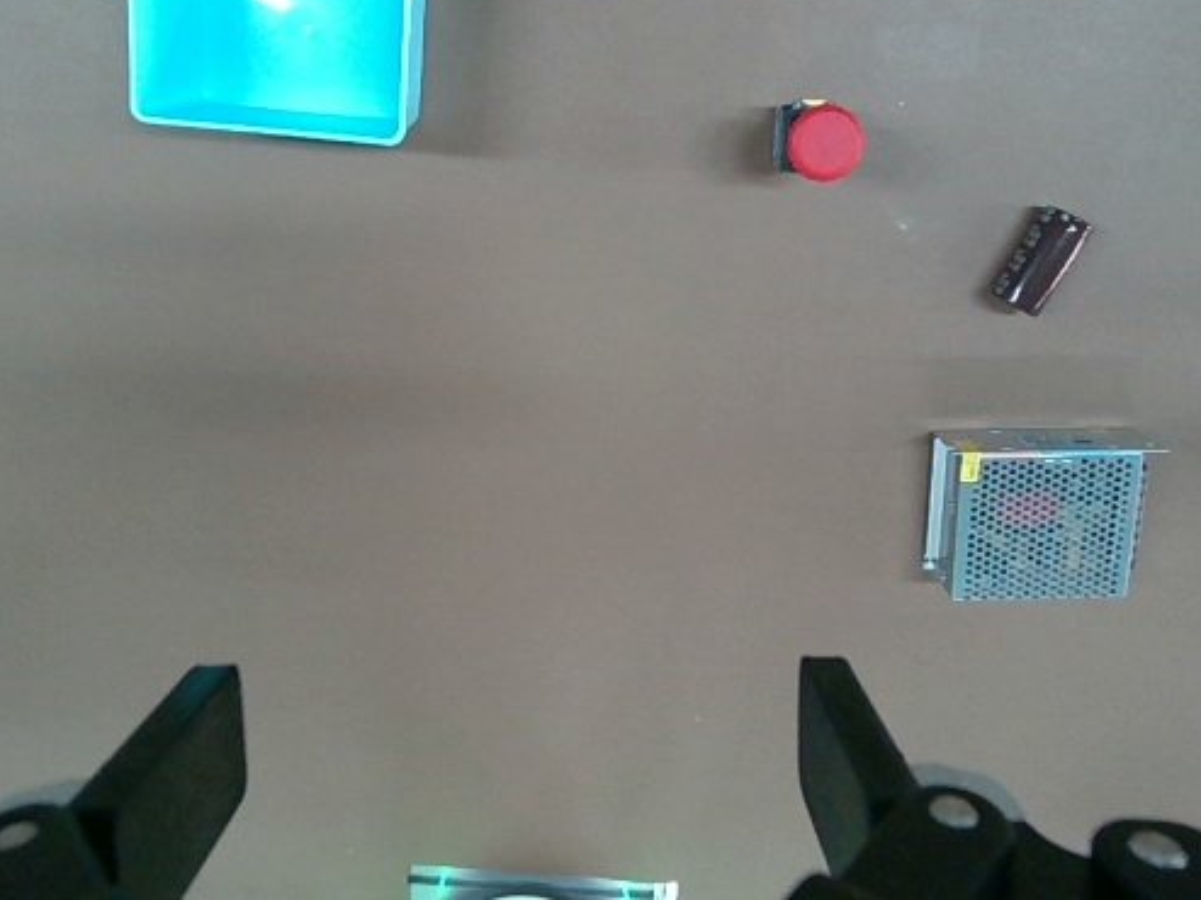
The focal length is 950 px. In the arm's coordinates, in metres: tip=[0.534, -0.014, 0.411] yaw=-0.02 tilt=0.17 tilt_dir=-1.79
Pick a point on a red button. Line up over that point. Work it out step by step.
Red button: at (825, 135)
Where the gripper would land: (592, 253)
Error right in the image ≈ 0.120 m
Error up in the image ≈ 0.073 m
Image right, in the arm's axes = (cos(yaw), sin(yaw)) = (cos(-0.02), sin(-0.02)) = (1.000, -0.020)
Image up, in the arm's axes = (-sin(yaw), cos(yaw)) = (0.020, 1.000)
Move = error right × image right + error up × image up = 0.120 × (1.000, -0.020) + 0.073 × (0.020, 1.000) = (0.121, 0.071) m
New position = tip + move = (0.534, -0.014) + (0.121, 0.071) = (0.655, 0.057) m
Length of the move = √(0.121² + 0.071²) = 0.140 m
Lined up already (within 0.02 m)? 0.140 ≥ 0.02, so no
